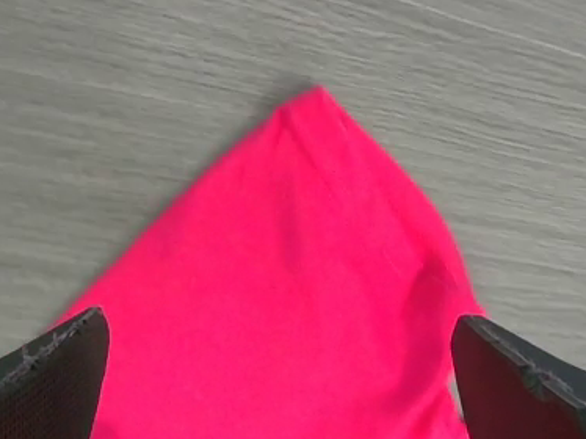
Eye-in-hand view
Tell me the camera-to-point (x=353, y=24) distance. Around 0.27 metres.
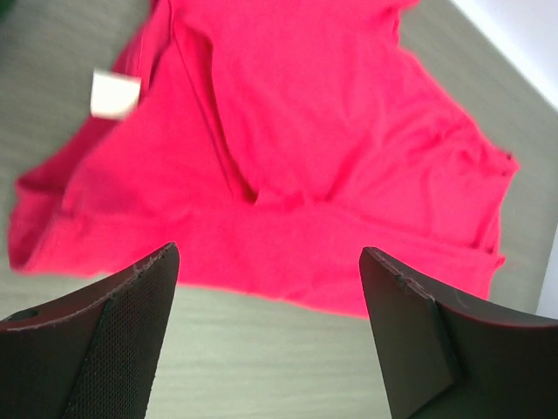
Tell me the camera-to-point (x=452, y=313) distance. Around 0.07 metres.
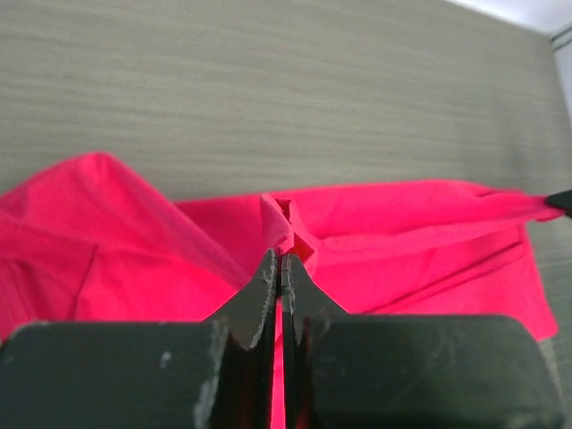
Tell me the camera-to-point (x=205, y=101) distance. Around 0.36 metres.
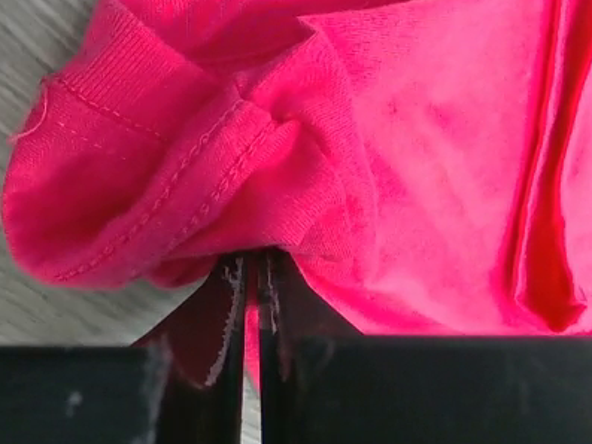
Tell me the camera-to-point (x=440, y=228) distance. Around 0.19 metres.
